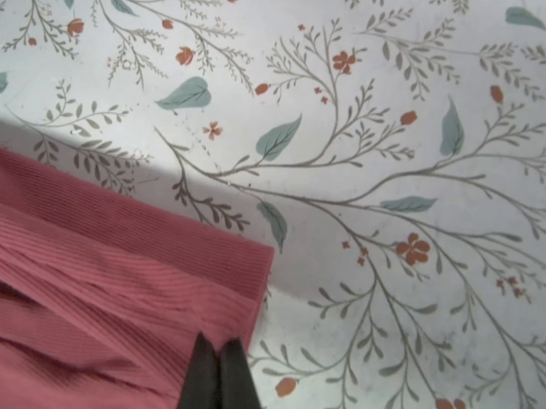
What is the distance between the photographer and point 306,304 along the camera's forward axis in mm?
168

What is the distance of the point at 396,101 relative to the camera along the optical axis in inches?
7.23

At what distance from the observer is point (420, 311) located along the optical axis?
0.174 meters

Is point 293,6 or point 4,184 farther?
point 293,6

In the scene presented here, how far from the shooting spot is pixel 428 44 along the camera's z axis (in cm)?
18.9

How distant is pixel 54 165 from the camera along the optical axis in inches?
6.26

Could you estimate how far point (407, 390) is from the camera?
169mm

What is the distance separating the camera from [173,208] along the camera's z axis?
16.5 centimetres

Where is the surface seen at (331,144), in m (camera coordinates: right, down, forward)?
(0.031, -0.033, 0.177)

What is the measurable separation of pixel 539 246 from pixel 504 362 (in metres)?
0.058

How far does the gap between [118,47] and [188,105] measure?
0.060m

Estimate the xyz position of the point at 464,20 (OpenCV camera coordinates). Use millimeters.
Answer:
(111, -104, 193)

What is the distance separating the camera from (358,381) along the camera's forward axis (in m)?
0.167

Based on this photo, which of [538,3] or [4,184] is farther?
[538,3]

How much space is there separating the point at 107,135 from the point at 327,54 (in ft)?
0.462

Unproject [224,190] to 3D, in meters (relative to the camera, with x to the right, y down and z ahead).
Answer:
(-0.029, -0.008, 0.169)

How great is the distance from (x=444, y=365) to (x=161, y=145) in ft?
0.601

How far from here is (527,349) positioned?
0.582ft

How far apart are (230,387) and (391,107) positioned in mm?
164

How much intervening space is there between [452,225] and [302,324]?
0.308 feet
